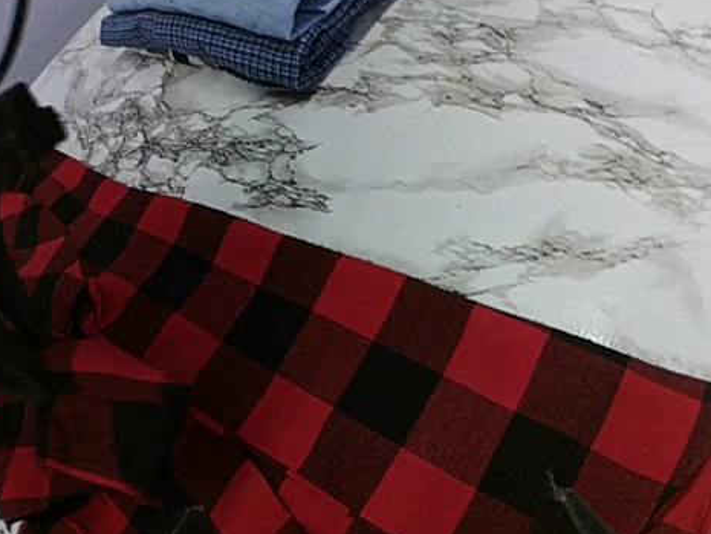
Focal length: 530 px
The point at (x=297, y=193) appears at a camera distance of 33.3 centimetres.
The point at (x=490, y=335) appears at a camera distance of 24.2 centimetres.
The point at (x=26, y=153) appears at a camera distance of 12.8 centimetres.
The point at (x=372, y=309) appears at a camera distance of 26.8 centimetres.
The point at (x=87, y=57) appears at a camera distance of 56.1 centimetres.
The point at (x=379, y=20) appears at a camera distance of 39.6 centimetres.
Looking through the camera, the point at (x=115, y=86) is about 49.3 centimetres away.
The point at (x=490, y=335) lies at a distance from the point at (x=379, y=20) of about 28.2 centimetres.
